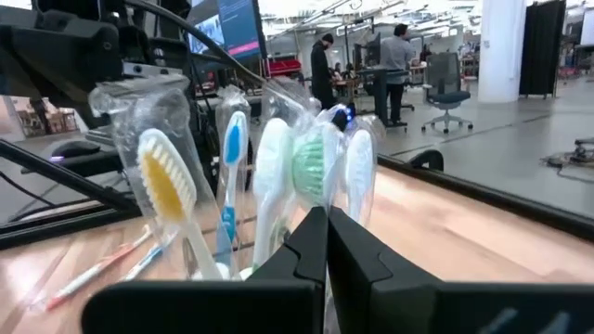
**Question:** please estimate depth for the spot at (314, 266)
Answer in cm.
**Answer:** 6.4 centimeters

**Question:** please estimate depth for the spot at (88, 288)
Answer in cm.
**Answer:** 35.2 centimeters

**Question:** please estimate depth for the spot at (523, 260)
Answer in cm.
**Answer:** 30.7 centimeters

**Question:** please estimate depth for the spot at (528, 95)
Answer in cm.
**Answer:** 543.0 centimeters

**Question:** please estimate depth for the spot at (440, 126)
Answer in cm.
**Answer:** 466.9 centimeters

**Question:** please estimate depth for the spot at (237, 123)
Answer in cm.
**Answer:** 17.0 centimeters

